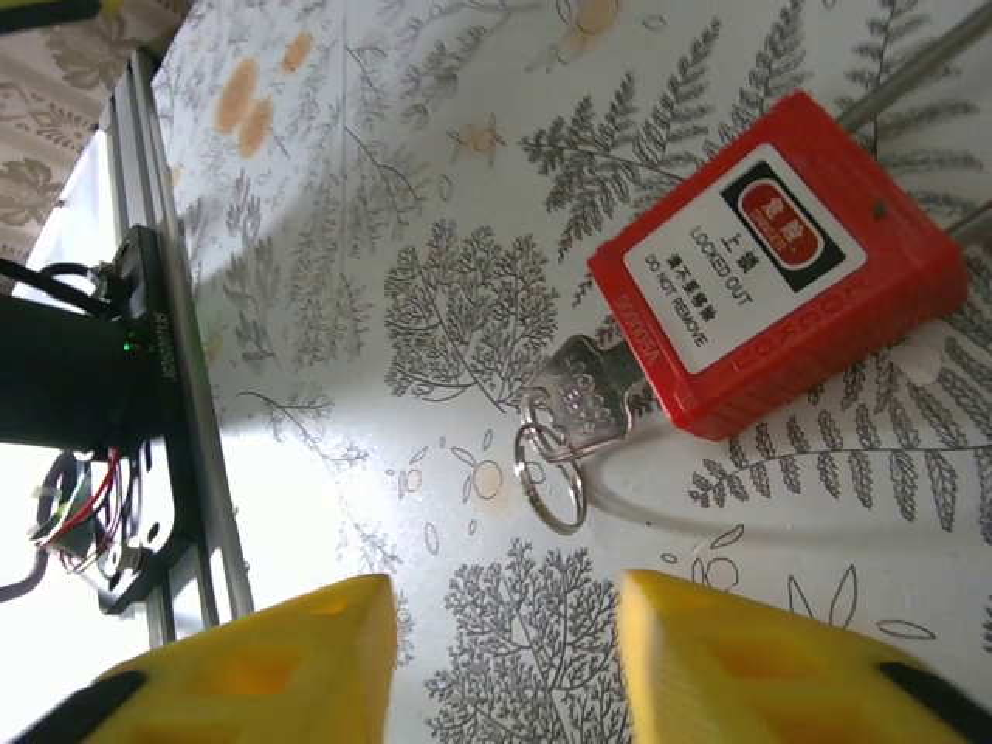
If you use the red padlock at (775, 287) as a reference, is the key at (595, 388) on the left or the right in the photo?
Left

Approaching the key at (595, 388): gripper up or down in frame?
Up

